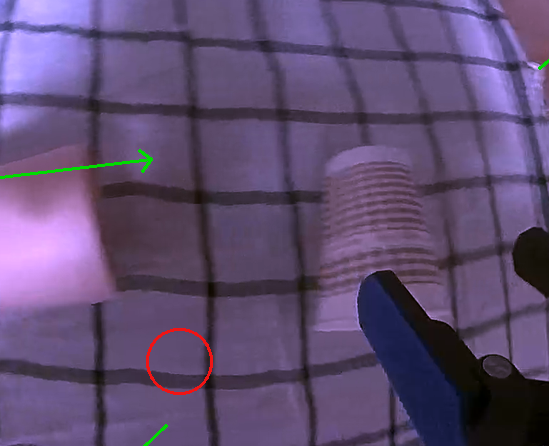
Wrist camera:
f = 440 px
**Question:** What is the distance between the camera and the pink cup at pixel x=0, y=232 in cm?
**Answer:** 15.0

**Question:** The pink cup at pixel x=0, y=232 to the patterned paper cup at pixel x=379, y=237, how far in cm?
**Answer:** 17.4

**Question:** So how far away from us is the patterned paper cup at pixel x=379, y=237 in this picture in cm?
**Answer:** 21.7

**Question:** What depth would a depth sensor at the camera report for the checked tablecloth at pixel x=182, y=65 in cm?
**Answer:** 25.8

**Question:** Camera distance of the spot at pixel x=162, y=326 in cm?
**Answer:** 22.9

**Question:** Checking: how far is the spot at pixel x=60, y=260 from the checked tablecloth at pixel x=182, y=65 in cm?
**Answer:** 15.5

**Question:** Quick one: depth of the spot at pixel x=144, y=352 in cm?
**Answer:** 22.3

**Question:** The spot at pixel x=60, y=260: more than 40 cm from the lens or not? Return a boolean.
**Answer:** false

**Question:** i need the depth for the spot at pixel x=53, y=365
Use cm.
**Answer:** 20.6

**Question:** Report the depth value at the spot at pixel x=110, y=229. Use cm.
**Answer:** 22.8

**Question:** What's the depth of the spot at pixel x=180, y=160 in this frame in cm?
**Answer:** 24.8

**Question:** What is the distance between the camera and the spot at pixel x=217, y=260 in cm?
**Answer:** 24.5

